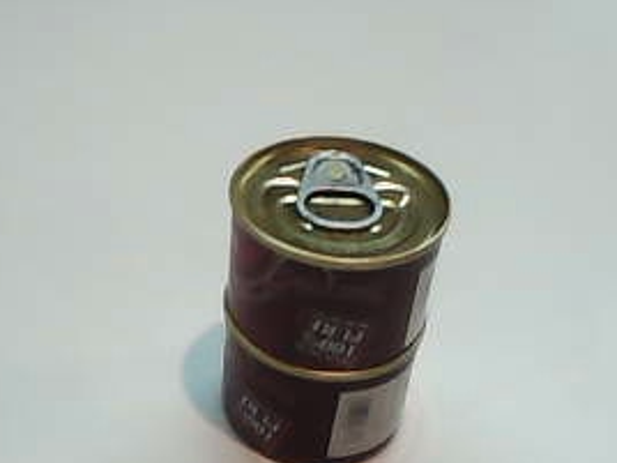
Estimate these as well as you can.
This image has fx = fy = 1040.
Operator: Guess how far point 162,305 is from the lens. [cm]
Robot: 33 cm, roughly.
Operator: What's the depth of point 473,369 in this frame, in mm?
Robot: About 319 mm.
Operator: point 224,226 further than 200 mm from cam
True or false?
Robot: true
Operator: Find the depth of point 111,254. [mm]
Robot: 346 mm or so.
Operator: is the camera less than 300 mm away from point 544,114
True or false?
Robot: false
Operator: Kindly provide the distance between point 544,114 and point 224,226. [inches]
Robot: approx 6 in
